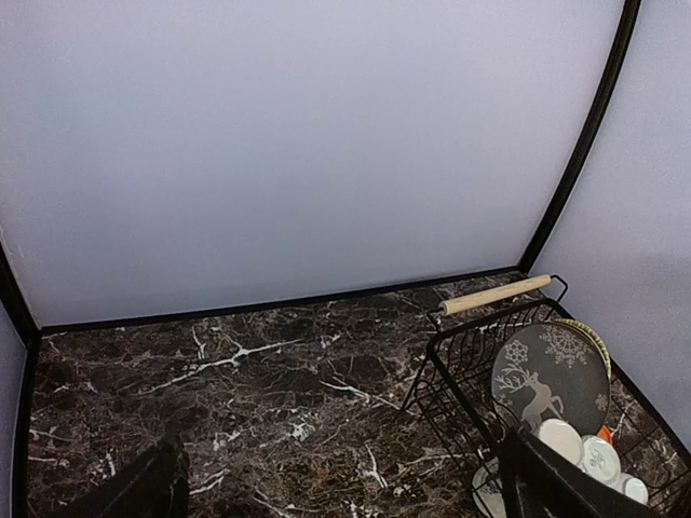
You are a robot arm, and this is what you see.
* **the spot at pixel [100, 51] distance from lens:** 0.330 m.
* **depth reading for the spot at pixel [572, 453]:** 0.324 m.
* **lens-to-spot at pixel [389, 254] distance:** 0.738 m.
* **sensor-to-spot at pixel [244, 326] distance:** 0.613 m.
* **the spot at pixel [62, 447] distance from lens:** 0.360 m.
* **the spot at pixel [491, 96] depth estimate:** 0.589 m.
